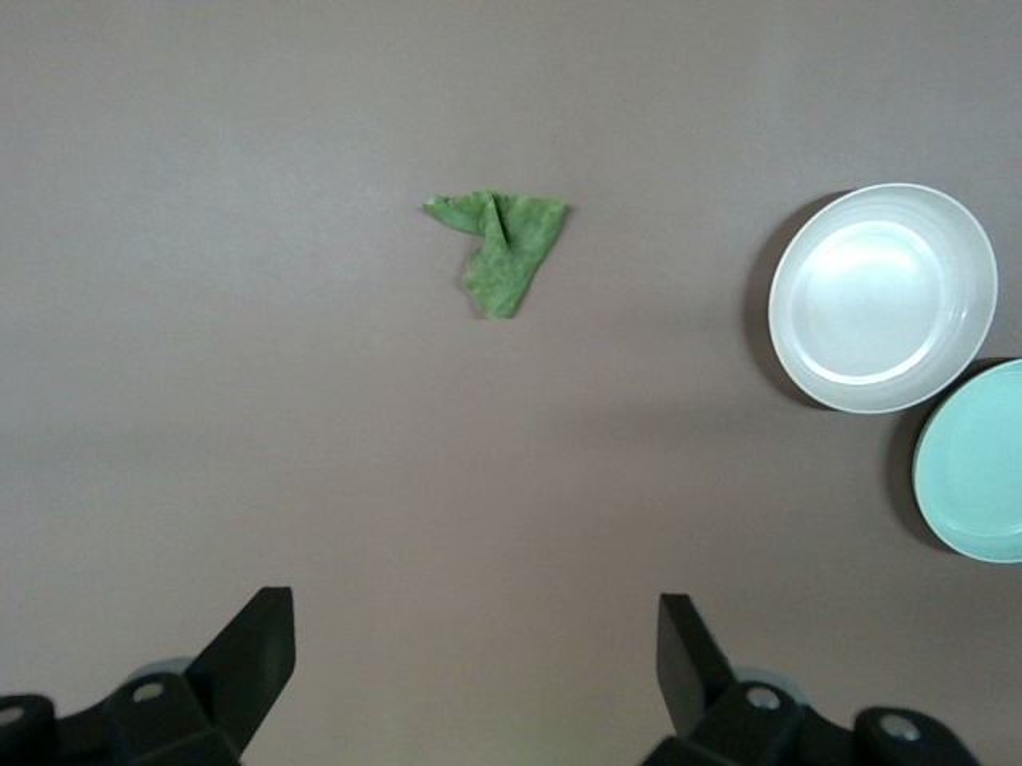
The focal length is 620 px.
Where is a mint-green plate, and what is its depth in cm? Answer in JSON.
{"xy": [973, 461], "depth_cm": 57.5}
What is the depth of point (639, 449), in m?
0.577
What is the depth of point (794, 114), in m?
0.520
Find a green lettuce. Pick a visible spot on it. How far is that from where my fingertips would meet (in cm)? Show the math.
Where the fingertips would meet: at (477, 623), depth ≈ 16.4 cm
Green lettuce: at (502, 246), depth ≈ 52.0 cm
Ahead = object depth − fingertip depth = 52.0 − 16.4 = 35.6 cm
Right of the fingertips ≈ -0.1 cm
Down from the fingertips ≈ -18.3 cm
Straight-line distance = √(ahead² + right² + down²) = √(35.6² + (-0.1)² + (-18.3)²) = 40.0 cm
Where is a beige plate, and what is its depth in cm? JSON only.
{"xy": [880, 296], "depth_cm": 54.3}
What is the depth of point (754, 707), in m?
0.103
